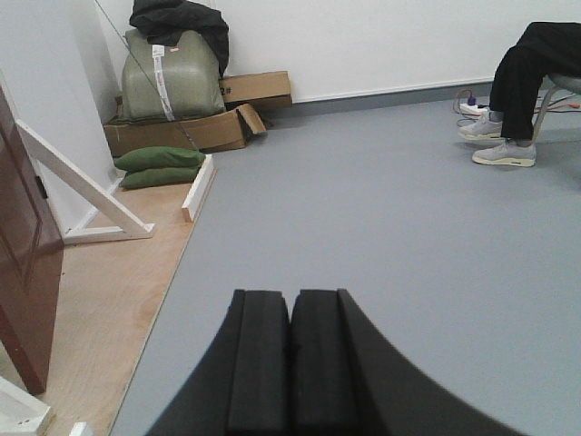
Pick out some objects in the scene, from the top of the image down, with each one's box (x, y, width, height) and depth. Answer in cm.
- black jacket: [129, 0, 100, 75]; 281.3 cm
- green sandbag: [122, 29, 103, 92]; 275.0 cm
- cardboard box: [220, 71, 72, 41]; 300.9 cm
- brown wooden door: [0, 89, 64, 305]; 155.3 cm
- cardboard box: [103, 104, 163, 53]; 284.6 cm
- white power strip: [460, 104, 27, 11]; 304.0 cm
- gray sneaker: [458, 111, 44, 30]; 238.4 cm
- white wooden bracket: [16, 119, 139, 125]; 197.7 cm
- gray sneaker: [472, 140, 65, 27]; 224.0 cm
- green sandbag: [114, 146, 91, 27]; 245.0 cm
- green sandbag: [120, 168, 79, 21]; 245.8 cm

